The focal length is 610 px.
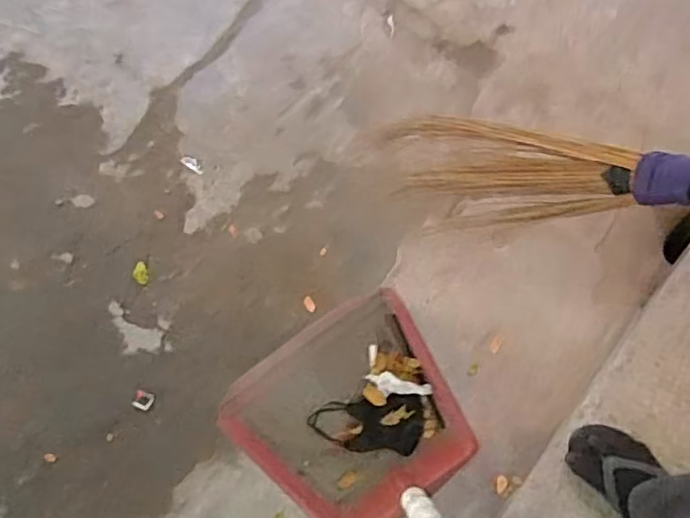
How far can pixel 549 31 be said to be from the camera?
132.5 cm

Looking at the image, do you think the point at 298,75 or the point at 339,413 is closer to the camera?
the point at 339,413

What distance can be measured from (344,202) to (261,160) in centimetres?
19.7

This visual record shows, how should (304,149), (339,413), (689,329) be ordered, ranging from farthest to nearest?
(304,149) > (689,329) > (339,413)

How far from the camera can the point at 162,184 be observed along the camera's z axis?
122.9 cm

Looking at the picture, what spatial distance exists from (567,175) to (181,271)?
0.760 metres

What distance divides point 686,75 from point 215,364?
113.8 cm

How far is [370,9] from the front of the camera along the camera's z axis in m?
1.365

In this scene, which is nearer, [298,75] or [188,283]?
[188,283]

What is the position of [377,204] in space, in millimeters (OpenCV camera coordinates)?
(64, -105, 1199)

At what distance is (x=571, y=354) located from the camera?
1150 mm

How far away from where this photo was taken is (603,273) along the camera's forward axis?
119.6 cm

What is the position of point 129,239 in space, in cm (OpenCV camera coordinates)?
(-41.9, -3.8, 119.3)

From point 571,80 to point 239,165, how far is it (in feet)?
2.364

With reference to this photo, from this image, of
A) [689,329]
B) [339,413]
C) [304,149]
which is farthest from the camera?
[304,149]

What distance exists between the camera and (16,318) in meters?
1.157

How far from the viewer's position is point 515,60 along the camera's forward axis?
1.311 m

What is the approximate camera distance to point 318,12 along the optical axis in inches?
53.94

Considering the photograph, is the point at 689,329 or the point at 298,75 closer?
the point at 689,329

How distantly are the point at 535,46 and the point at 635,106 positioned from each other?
24.7 centimetres

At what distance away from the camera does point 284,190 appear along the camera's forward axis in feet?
4.029

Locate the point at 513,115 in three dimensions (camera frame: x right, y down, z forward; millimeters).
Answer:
(354, -302, 1292)

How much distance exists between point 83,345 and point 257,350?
318 mm
